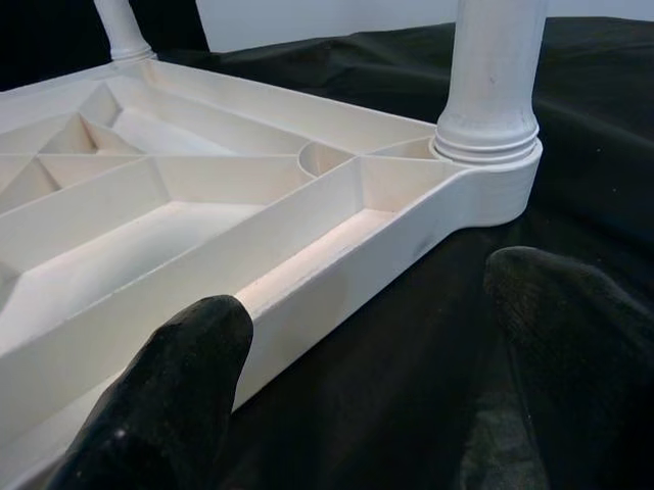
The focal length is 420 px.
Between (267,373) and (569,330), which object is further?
(267,373)

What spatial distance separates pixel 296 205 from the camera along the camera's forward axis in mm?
195

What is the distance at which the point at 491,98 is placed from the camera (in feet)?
0.59

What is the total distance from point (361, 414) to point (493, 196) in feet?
0.40

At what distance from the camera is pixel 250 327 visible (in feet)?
0.32

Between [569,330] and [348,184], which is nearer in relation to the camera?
[569,330]

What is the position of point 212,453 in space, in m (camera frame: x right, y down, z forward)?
(-0.021, 0.038, 0.074)

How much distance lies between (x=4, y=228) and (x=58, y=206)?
0.03 meters

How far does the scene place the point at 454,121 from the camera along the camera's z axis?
19.4 centimetres

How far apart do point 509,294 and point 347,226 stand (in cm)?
13.0

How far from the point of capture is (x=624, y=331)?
0.06 m

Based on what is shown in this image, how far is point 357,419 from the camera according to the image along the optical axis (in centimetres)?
13.5

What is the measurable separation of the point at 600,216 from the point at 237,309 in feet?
0.67

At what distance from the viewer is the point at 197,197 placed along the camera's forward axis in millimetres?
257

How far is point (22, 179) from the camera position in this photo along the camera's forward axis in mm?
251

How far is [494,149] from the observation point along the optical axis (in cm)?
18.8

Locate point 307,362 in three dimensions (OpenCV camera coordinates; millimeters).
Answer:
(-8, 46, 155)

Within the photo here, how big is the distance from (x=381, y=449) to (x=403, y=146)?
0.16m

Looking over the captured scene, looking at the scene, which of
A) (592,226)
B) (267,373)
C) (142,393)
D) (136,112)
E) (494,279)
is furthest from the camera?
(136,112)

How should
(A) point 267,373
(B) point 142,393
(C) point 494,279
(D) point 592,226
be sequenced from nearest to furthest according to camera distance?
(B) point 142,393, (C) point 494,279, (A) point 267,373, (D) point 592,226

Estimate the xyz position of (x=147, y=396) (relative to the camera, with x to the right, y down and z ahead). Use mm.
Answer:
(-27, 23, 61)

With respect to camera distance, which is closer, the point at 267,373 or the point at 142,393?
the point at 142,393

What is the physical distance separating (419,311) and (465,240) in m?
0.05
